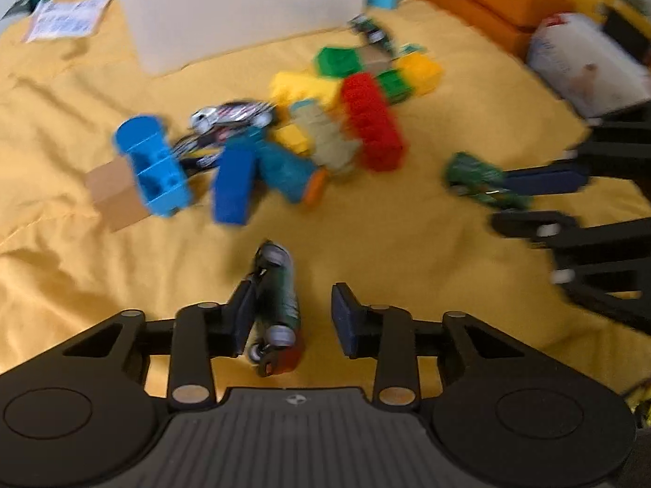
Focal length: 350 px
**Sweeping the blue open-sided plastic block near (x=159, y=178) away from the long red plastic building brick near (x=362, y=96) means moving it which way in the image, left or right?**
left

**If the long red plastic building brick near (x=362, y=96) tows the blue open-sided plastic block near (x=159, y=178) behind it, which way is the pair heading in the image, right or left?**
right

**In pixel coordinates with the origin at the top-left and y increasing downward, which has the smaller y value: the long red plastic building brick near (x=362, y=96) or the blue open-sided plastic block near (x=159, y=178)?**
the long red plastic building brick

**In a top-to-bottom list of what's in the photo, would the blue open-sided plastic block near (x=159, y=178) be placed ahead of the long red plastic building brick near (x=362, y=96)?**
no

